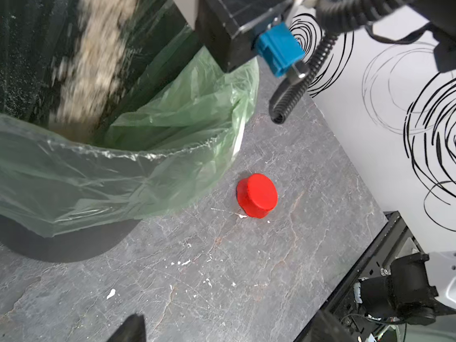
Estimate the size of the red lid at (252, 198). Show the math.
Physical size ≈ 7.0 cm
Opposite edges: (241, 207), (273, 183)
Size in pixels = sqrt((273 - 241)^2 + (207 - 183)^2) = 40 px
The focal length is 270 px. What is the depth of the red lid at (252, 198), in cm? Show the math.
Depth = focal length * physical size / size in pixels = 270 * 7.0 / 40 = 47.2 cm
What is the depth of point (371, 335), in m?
0.486
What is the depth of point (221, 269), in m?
0.395
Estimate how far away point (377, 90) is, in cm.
68.4
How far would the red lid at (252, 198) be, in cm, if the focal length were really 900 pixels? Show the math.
Depth = focal length * physical size / size in pixels = 900 * 7.0 / 40 = 157.5 cm
